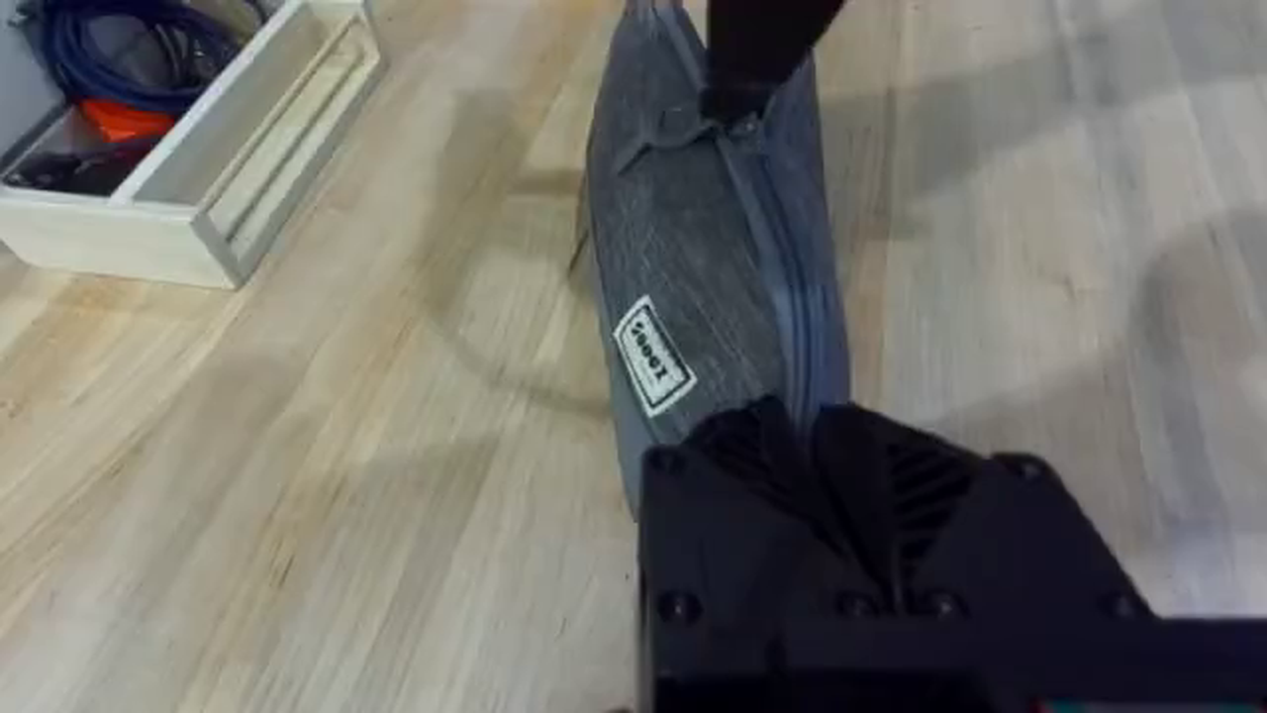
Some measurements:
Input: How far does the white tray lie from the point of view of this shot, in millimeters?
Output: 345
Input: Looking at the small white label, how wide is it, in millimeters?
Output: 19
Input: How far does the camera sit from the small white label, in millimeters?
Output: 234
